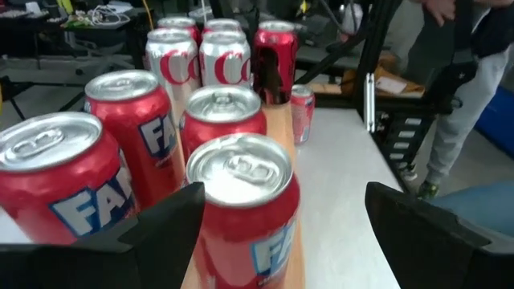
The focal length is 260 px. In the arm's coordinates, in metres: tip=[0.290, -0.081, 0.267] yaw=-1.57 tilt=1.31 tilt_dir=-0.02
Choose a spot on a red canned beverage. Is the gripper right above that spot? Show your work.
Red canned beverage: at (67, 196)
Where the gripper would land: (277, 226)
Error right in the image: about -0.109 m
Error up in the image: about 0.016 m
Image right, in the arm's axes = (cos(yaw), sin(yaw)) = (cos(-1.57), sin(-1.57)) = (0.001, -1.000)
Image up, in the arm's axes = (-sin(yaw), cos(yaw)) = (1.000, 0.001)
Move = error right * image right + error up * image up = -0.109 * (0.001, -1.000) + 0.016 * (1.000, 0.001) = (0.016, 0.109) m
New position = tip + move = (0.290, -0.081) + (0.016, 0.109) = (0.306, 0.028) m
Distance to move = sqrt(0.016^2 + 0.109^2) = 0.110 m
Lined up (within 0.02 m)? 0.110 >= 0.02, so no
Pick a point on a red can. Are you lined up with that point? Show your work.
Red can: at (275, 41)
Where the gripper would land: (277, 226)
Error right in the image: about 0.013 m
Error up in the image: about 0.307 m
Image right, in the arm's axes = (cos(yaw), sin(yaw)) = (cos(-1.57), sin(-1.57)) = (0.001, -1.000)
Image up, in the arm's axes = (-sin(yaw), cos(yaw)) = (1.000, 0.001)
Move = error right * image right + error up * image up = 0.013 * (0.001, -1.000) + 0.307 * (1.000, 0.001) = (0.307, -0.013) m
New position = tip + move = (0.290, -0.081) + (0.307, -0.013) = (0.597, -0.094) m
Distance to move = sqrt(0.307^2 + (-0.013)^2) = 0.307 m
Lined up (within 0.02 m)? 0.307 >= 0.02, so no
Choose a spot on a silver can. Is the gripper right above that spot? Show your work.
Silver can: at (226, 55)
Where the gripper would land: (277, 226)
Error right in the image: about -0.050 m
Error up in the image: about 0.239 m
Image right, in the arm's axes = (cos(yaw), sin(yaw)) = (cos(-1.57), sin(-1.57)) = (0.001, -1.000)
Image up, in the arm's axes = (-sin(yaw), cos(yaw)) = (1.000, 0.001)
Move = error right * image right + error up * image up = -0.050 * (0.001, -1.000) + 0.239 * (1.000, 0.001) = (0.239, 0.050) m
New position = tip + move = (0.290, -0.081) + (0.239, 0.050) = (0.529, -0.031) m
Distance to move = sqrt(0.239^2 + 0.050^2) = 0.244 m
Lined up (within 0.02 m)? 0.244 >= 0.02, so no
